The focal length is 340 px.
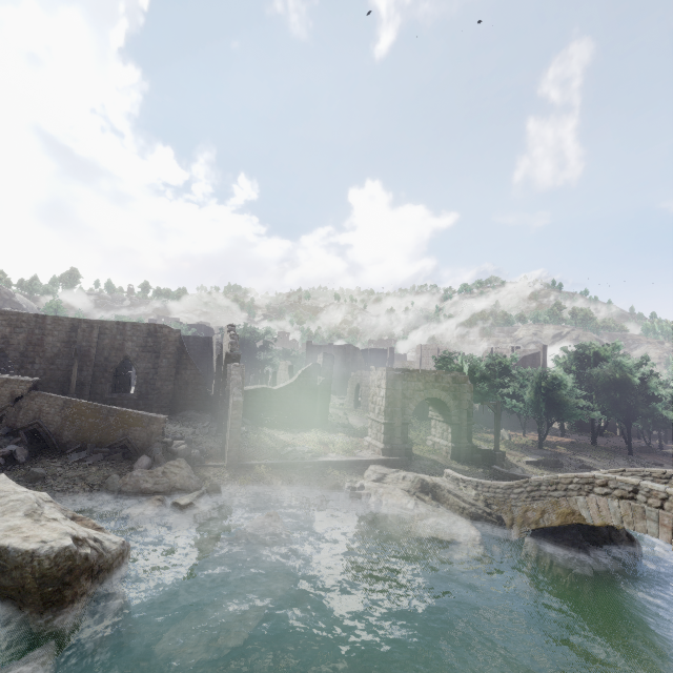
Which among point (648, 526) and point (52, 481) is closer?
point (648, 526)

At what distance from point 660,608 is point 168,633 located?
17.6 metres

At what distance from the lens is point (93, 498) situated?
1426 cm

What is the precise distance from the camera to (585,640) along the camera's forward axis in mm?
10703

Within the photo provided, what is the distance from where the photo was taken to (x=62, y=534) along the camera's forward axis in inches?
331

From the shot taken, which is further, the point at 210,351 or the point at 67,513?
the point at 210,351

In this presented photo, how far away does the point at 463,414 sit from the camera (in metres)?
25.2

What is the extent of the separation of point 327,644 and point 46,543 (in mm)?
8110

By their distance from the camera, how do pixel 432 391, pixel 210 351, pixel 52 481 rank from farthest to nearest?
pixel 210 351 → pixel 432 391 → pixel 52 481

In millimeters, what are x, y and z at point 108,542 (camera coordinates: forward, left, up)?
(9742, 6591, -5952)

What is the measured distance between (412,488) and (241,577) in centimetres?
1028

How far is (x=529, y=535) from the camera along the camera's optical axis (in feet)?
49.4

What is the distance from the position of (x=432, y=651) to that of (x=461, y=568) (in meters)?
4.51

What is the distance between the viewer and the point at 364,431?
29609 millimetres

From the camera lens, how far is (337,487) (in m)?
18.5

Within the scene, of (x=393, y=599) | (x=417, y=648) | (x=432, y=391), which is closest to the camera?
(x=417, y=648)

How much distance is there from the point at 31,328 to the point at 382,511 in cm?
2697

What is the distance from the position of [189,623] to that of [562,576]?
46.2 ft

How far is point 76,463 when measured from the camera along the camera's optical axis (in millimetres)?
16172

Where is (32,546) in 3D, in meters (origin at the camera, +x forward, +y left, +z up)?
(7.81, 7.07, -4.87)

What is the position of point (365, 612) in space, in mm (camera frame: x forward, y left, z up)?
(11383, -978, -9337)

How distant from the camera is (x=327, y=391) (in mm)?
33188
